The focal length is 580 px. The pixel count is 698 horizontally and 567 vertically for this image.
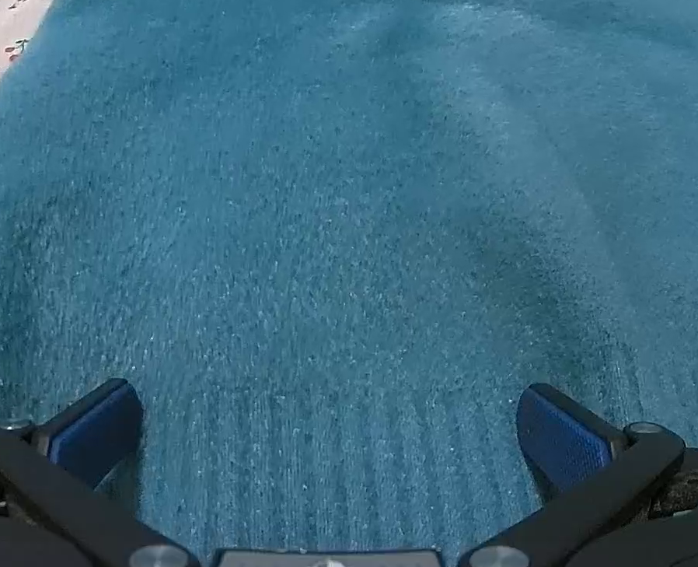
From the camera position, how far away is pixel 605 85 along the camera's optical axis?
21.3cm

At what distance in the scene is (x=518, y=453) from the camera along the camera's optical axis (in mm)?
128

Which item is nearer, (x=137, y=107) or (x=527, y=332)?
(x=527, y=332)

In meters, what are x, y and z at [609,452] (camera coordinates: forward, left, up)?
(0.089, -0.044, -0.029)

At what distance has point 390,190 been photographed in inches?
6.67

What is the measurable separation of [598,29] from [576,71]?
4.9cm

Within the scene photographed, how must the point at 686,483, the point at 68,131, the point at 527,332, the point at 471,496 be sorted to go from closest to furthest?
the point at 686,483, the point at 471,496, the point at 527,332, the point at 68,131

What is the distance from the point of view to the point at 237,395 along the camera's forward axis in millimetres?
131

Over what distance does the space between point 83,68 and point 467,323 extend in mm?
164

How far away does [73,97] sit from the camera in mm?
180

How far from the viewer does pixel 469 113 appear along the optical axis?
7.61 inches

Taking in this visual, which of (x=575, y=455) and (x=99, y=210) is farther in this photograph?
(x=99, y=210)

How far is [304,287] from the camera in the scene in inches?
5.83

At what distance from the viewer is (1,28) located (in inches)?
9.57

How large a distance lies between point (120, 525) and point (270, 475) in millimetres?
59

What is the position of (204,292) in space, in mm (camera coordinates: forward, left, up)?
(145, 36, -3)

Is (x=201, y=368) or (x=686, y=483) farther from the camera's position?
(x=201, y=368)

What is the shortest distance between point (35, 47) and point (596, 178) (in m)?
0.220

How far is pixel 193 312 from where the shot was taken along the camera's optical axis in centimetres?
14.1

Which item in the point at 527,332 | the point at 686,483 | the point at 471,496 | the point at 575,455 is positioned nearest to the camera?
the point at 686,483

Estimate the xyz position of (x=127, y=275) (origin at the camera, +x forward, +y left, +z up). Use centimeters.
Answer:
(14.5, 5.8, 0.2)

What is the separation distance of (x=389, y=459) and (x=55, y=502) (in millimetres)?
77

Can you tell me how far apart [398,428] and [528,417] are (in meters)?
0.030
